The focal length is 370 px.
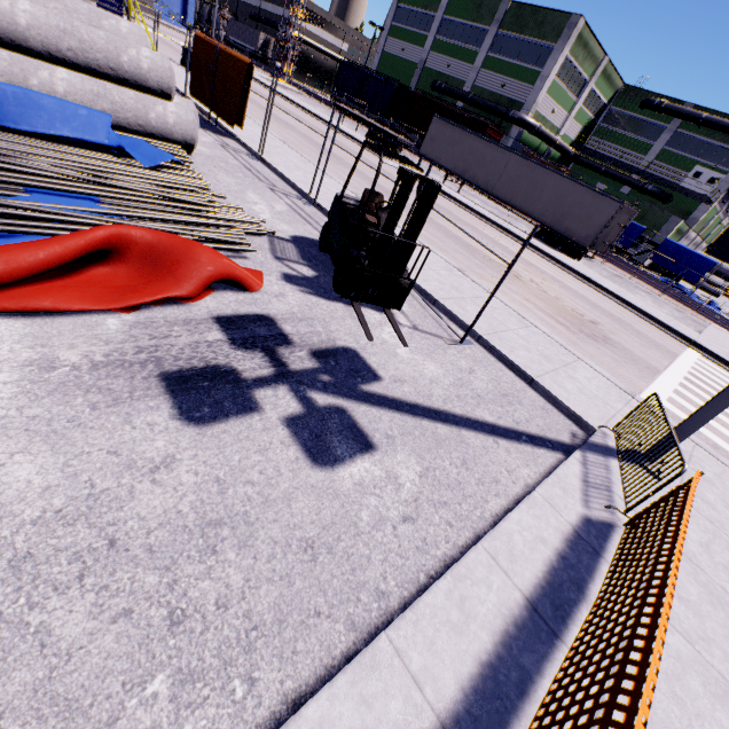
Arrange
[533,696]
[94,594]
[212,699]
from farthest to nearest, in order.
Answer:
[533,696]
[94,594]
[212,699]

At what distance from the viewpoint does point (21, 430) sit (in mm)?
2696

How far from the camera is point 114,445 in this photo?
9.42 ft

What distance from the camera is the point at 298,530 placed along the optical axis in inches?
115

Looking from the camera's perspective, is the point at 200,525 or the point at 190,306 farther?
the point at 190,306

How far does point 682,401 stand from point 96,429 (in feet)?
40.2

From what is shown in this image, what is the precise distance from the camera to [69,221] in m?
4.60

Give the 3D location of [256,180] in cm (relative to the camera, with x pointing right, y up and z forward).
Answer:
(-290, 492, 982)

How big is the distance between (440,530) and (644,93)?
5959 centimetres

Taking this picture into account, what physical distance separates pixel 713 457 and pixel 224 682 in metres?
8.60

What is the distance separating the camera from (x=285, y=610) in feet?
8.05

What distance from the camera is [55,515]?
238cm

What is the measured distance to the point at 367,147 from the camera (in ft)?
87.7

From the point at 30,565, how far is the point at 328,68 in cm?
8697

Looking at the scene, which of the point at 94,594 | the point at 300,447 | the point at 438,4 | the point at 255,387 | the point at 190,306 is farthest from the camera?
the point at 438,4

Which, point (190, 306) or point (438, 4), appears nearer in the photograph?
point (190, 306)

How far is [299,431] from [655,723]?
352cm

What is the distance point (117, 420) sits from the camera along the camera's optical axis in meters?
3.05

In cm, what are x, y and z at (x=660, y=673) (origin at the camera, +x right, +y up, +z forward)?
(241, -251, 298)

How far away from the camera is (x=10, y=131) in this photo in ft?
19.8

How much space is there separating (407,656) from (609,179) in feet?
191

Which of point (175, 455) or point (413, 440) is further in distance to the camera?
point (413, 440)

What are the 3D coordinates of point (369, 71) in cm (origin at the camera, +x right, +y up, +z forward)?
(60, 3485, 4366)
